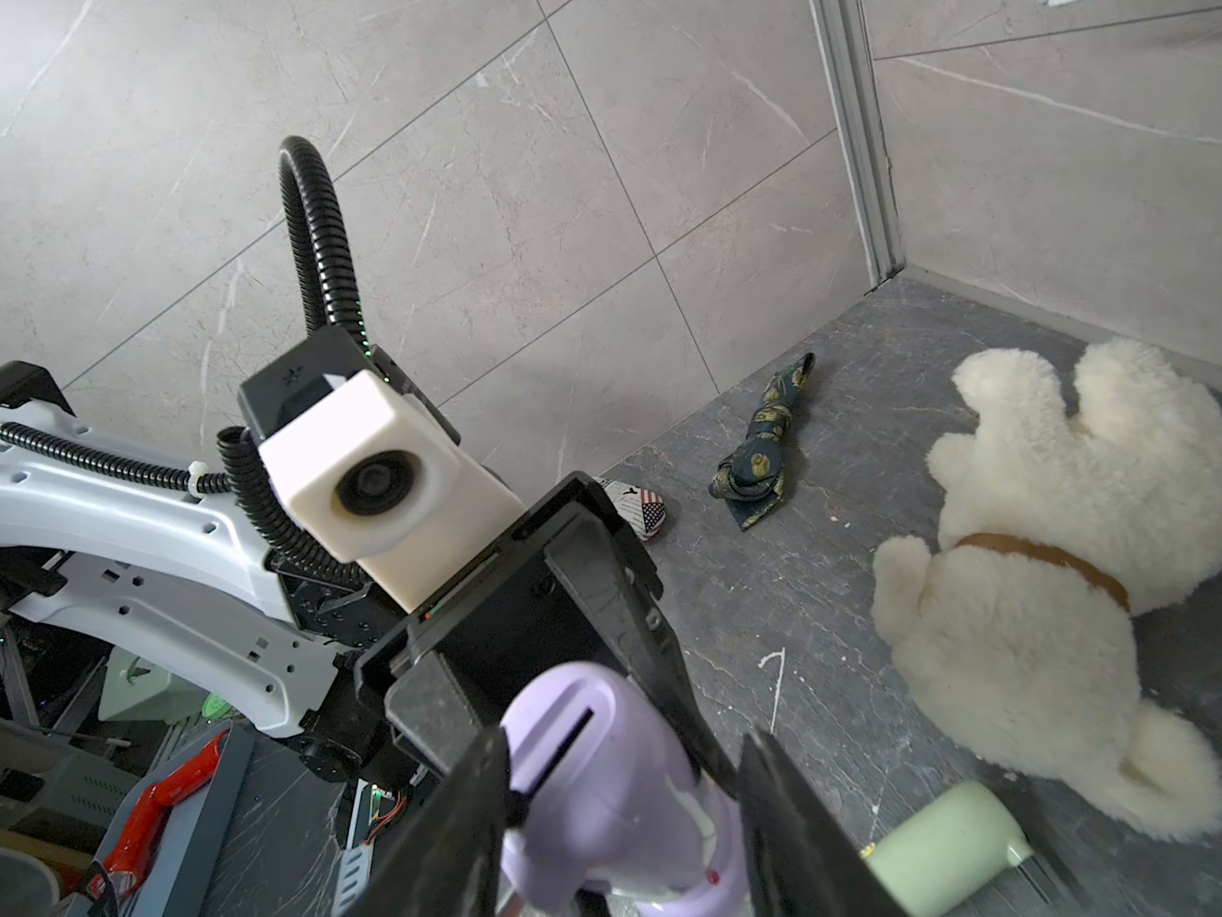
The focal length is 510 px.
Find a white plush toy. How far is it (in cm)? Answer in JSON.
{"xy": [1108, 504], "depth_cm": 27.8}
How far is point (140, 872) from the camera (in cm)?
57.8
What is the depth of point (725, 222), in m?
0.660
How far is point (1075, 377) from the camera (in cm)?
31.8
